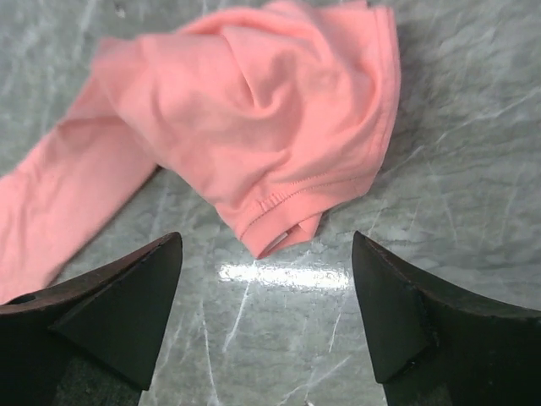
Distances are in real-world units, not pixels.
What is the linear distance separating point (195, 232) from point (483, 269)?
21.5 centimetres

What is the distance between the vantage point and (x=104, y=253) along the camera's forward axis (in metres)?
0.334

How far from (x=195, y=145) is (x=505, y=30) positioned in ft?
0.660

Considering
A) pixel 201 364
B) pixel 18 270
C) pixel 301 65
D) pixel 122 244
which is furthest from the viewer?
pixel 18 270

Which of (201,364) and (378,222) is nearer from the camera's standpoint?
(378,222)

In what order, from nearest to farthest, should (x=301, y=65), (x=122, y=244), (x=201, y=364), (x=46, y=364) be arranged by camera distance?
1. (x=46, y=364)
2. (x=301, y=65)
3. (x=201, y=364)
4. (x=122, y=244)

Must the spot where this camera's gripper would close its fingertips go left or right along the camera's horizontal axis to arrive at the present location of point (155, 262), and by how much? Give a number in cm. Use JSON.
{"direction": "left", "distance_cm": 3.8}

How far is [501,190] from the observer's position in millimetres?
197

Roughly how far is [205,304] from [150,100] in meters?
0.172

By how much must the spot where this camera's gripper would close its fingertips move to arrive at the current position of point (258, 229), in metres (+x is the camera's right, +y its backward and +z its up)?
(-0.008, -0.093, -0.002)

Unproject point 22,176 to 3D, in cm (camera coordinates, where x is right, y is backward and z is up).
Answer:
(-27.9, -35.9, 2.7)

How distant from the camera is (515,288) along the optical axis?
197mm

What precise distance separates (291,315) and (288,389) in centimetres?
6.0

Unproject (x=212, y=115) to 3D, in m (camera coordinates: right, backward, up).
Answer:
(-0.039, -0.203, 0.052)

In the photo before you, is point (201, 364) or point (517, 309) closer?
point (517, 309)

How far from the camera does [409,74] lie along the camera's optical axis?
0.214m

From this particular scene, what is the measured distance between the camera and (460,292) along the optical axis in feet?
0.276

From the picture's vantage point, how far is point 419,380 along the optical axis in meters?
0.078

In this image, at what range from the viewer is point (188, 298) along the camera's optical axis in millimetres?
294

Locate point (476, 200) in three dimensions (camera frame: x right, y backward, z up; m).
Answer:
(0.122, -0.203, 0.000)

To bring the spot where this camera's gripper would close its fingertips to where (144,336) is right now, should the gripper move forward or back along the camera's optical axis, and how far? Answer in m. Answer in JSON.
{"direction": "back", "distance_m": 0.040}

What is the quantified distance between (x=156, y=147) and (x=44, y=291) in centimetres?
15.6

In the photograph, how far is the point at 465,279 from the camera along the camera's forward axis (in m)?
0.207

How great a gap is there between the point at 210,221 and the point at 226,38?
14.4cm

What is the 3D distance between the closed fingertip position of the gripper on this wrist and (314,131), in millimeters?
82

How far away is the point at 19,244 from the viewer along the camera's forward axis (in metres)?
0.376
